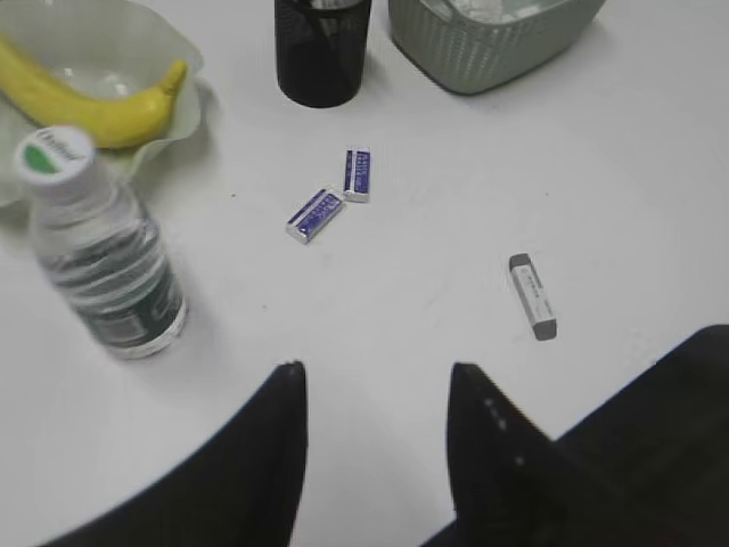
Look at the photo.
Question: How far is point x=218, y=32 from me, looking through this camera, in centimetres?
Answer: 53.1 centimetres.

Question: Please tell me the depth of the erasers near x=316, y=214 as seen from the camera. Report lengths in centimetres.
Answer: 42.2 centimetres.

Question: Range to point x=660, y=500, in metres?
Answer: 0.350 metres.

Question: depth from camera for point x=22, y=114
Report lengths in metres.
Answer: 0.451 metres.

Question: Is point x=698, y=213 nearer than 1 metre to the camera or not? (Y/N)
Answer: Y.

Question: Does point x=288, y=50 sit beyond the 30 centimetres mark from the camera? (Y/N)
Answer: Y.

